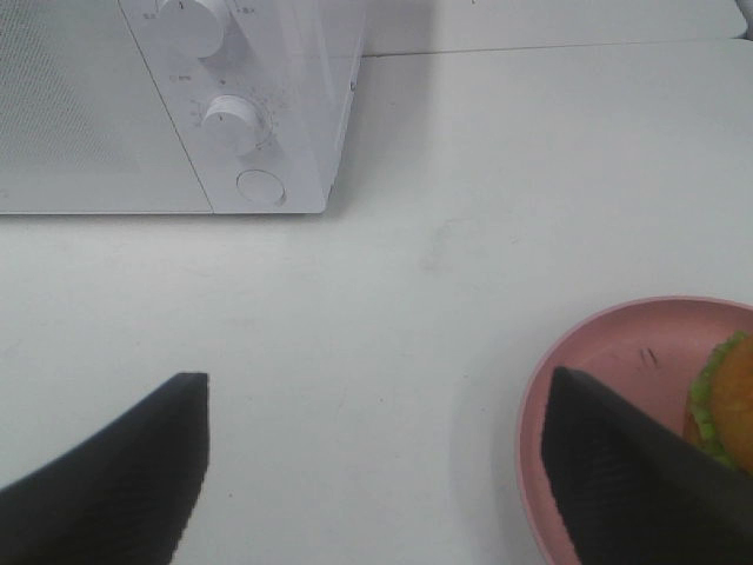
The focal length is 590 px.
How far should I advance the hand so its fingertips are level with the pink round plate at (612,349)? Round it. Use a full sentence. Counting only the direction the gripper points, the pink round plate at (612,349) is ahead of the jaw tips by 21 centimetres.
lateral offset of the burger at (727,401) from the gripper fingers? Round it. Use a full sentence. The side offset from the fingertips to the burger at (727,401) works out to 16 centimetres right.
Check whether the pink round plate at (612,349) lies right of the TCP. Yes
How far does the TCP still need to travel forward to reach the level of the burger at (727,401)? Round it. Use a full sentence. For the fingertips to be even with the burger at (727,401), the arm must advance 12 centimetres.
